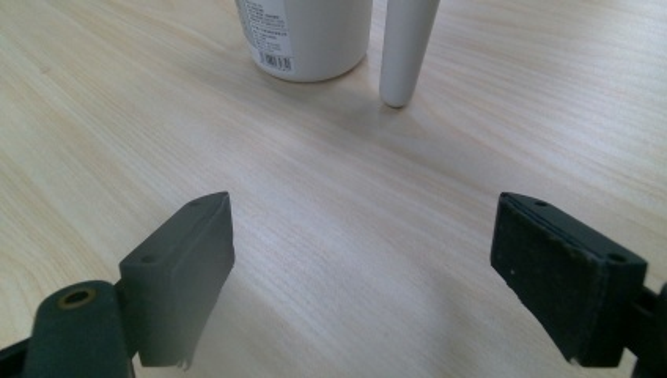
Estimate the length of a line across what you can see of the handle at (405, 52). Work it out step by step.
Actual span ≈ 1.8 cm
Endpoints: (382, 50), (423, 55)
Span in the image = √((423 − 382)² + (55 − 50)²) = 41 px
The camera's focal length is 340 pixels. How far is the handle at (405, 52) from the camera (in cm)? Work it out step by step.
Depth = focal length × actual span / span in the image = 340 × 1.8 / 41 = 14.9 cm
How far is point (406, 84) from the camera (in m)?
0.160
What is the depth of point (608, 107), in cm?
17.4
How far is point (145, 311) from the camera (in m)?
0.063
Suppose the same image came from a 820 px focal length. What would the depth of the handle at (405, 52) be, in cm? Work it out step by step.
Depth = focal length × actual span / span in the image = 820 × 1.8 / 41 = 36.0 cm
